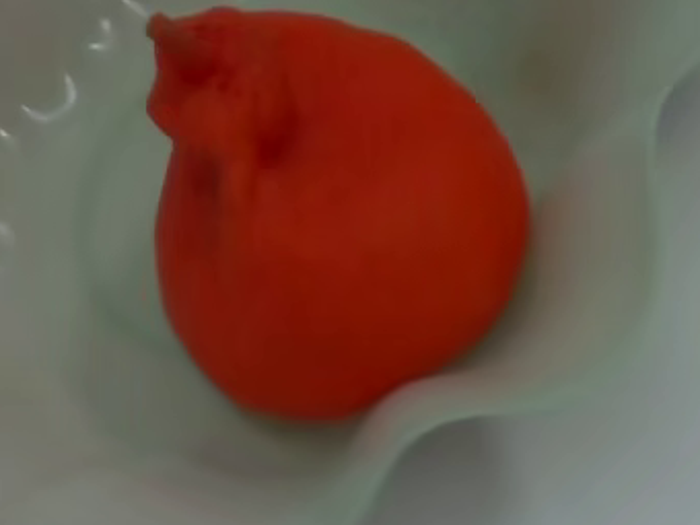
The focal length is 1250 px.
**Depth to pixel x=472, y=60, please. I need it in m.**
0.302 m

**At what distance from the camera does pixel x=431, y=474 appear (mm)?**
261 mm

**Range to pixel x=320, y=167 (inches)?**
9.1 in

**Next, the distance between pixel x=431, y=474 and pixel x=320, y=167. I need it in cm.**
7.3 cm

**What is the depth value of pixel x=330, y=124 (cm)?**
23.8 cm

